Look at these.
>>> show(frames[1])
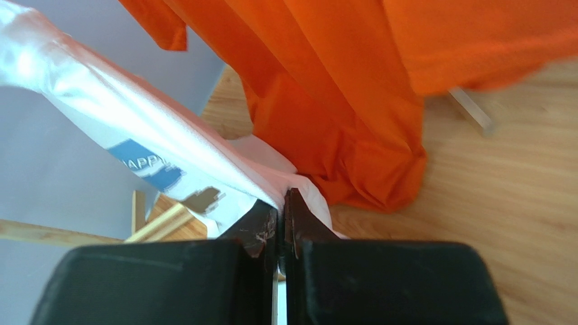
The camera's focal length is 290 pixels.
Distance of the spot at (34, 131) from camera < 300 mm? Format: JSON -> {"estimate": false}
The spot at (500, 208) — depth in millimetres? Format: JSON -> {"estimate_mm": 290}
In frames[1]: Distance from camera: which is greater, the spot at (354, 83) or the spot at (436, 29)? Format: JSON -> {"estimate": "spot at (354, 83)"}
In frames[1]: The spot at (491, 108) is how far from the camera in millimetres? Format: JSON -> {"estimate_mm": 330}
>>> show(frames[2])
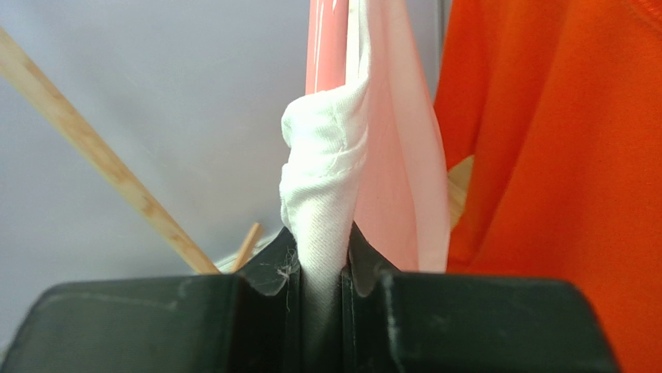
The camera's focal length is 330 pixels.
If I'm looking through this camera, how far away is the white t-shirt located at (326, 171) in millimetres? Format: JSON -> {"estimate_mm": 83}
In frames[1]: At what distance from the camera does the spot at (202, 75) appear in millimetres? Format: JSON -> {"estimate_mm": 711}
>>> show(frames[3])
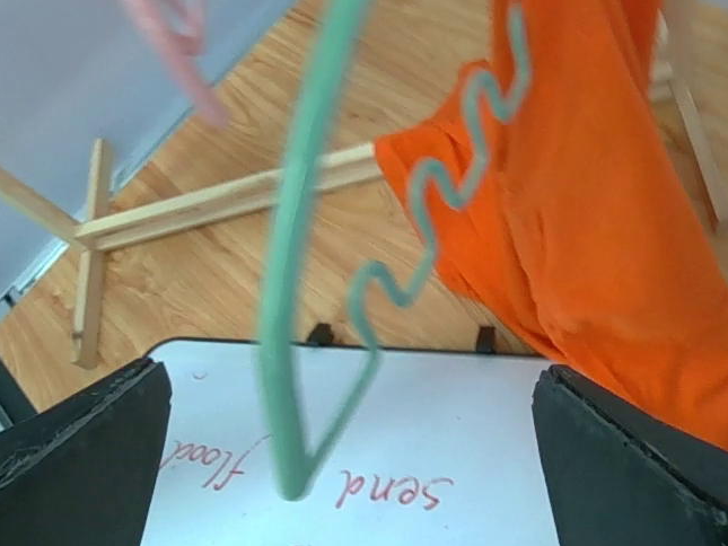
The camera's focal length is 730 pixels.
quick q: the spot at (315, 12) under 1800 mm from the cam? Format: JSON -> {"estimate": true}
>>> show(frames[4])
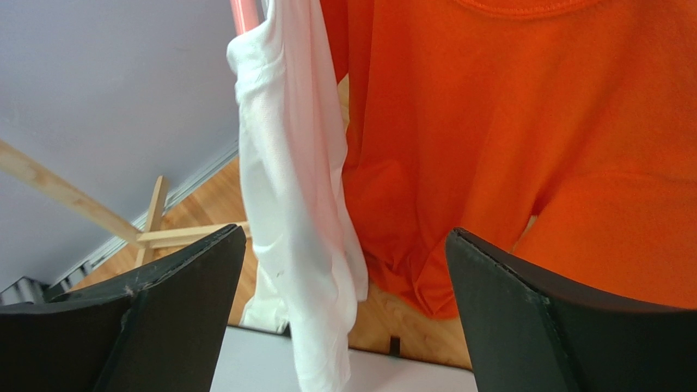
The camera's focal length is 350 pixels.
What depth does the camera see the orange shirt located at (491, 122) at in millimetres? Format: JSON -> {"estimate_mm": 278}
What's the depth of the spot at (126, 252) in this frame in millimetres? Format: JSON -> {"estimate_mm": 617}
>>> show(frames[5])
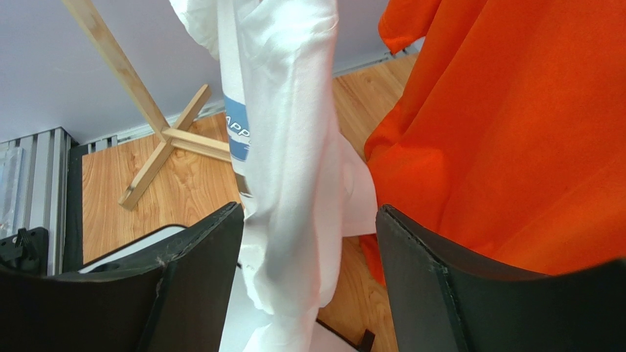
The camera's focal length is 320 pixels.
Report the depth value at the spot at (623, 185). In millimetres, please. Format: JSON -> {"estimate_mm": 187}
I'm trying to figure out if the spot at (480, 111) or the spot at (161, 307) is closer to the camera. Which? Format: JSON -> {"estimate": "spot at (161, 307)"}
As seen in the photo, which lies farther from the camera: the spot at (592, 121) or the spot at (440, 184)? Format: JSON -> {"estimate": "spot at (440, 184)"}
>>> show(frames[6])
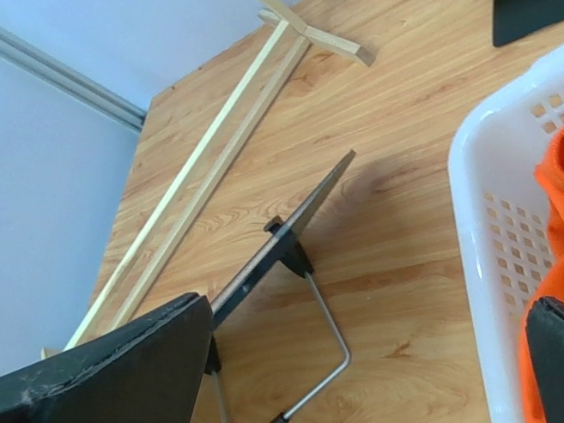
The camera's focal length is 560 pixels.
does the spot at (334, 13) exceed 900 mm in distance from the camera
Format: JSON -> {"estimate": false}
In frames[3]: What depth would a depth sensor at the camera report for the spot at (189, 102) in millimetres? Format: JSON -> {"estimate_mm": 862}
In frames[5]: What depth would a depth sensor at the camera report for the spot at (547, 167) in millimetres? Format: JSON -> {"estimate_mm": 247}
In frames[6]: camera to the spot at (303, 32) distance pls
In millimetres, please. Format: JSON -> {"estimate_mm": 679}
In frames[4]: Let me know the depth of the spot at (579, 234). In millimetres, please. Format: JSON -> {"estimate_mm": 274}
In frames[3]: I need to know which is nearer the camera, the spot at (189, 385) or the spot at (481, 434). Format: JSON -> {"estimate": "spot at (481, 434)"}
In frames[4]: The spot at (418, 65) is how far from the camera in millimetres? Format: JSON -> {"estimate_mm": 314}
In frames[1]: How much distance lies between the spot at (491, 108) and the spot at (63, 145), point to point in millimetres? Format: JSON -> {"estimate_mm": 687}
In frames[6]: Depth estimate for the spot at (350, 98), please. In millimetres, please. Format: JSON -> {"estimate_mm": 595}
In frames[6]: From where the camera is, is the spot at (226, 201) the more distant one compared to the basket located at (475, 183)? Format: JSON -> {"estimate": true}
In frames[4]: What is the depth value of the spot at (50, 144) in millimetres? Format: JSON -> {"estimate_mm": 518}
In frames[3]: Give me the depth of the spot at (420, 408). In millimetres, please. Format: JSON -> {"estimate_mm": 529}
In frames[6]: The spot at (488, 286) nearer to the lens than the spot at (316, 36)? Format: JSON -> {"estimate": true}
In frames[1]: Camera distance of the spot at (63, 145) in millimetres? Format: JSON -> {"estimate_mm": 542}
